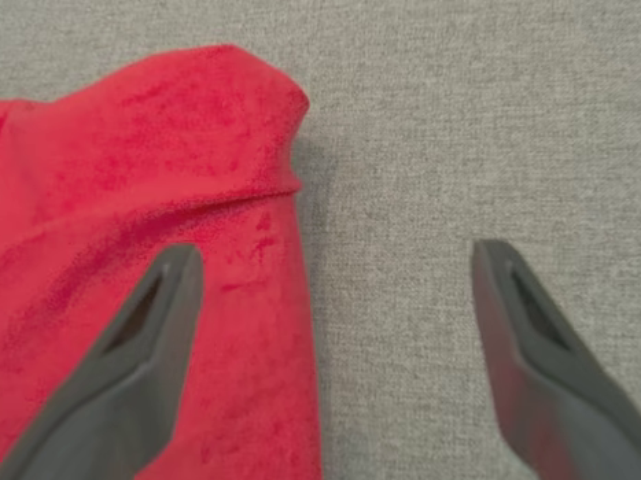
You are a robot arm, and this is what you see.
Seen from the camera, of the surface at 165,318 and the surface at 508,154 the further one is the surface at 508,154.
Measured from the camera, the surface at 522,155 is 0.195 metres away.
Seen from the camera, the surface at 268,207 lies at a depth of 0.181 metres.
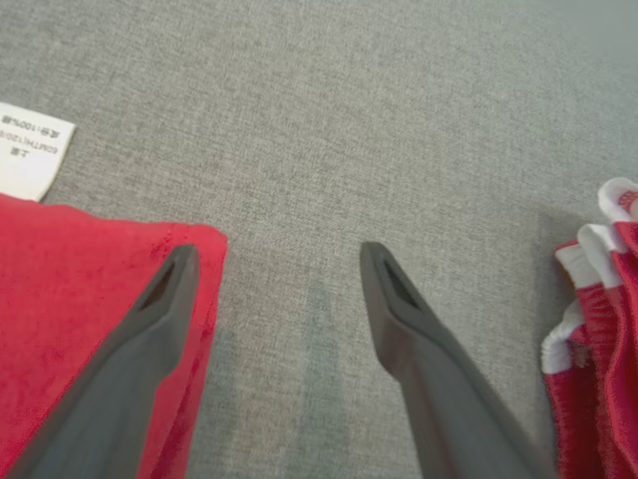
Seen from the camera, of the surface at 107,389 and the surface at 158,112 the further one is the surface at 158,112.
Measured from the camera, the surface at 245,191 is 0.146 metres away.
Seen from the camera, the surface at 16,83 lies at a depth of 0.122 metres.
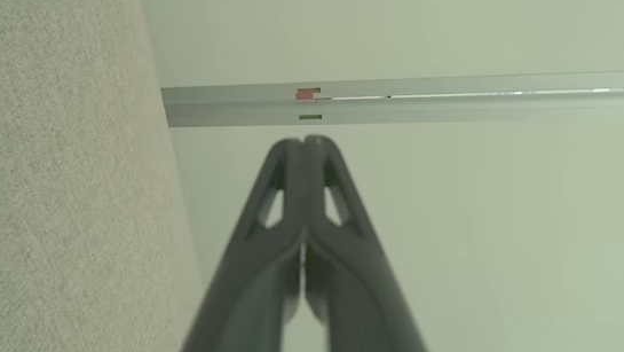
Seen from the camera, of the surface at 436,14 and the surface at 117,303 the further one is the surface at 436,14.
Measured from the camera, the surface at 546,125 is 0.779 metres away.
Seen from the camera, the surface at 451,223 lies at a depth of 0.871 metres.
